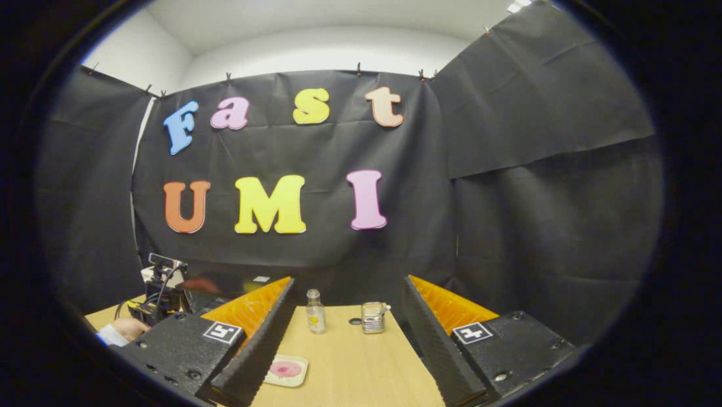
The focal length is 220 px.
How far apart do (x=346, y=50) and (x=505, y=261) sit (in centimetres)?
162.0

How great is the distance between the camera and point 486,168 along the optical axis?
2.579ft

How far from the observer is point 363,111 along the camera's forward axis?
1034 mm

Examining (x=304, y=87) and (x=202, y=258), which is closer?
(x=202, y=258)

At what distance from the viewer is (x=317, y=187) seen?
988 mm

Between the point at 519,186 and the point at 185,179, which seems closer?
the point at 519,186

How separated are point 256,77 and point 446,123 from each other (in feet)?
3.82

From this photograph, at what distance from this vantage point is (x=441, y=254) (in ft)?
3.30

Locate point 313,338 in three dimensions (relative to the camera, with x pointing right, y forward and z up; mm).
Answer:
(-145, 552, -507)

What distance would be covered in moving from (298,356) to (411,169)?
102.3cm

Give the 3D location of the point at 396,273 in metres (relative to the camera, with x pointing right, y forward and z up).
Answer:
(0.182, 0.995, -0.395)

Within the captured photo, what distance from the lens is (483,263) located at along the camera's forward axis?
31.44 inches

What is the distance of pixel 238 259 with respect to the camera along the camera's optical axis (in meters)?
0.89

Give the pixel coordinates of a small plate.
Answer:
[285,370]

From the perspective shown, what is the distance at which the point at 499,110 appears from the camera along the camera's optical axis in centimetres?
64.9

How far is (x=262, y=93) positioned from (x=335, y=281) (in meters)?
1.23

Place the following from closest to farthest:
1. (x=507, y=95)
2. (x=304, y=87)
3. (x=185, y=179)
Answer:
(x=507, y=95)
(x=185, y=179)
(x=304, y=87)

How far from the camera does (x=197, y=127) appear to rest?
2.785 ft
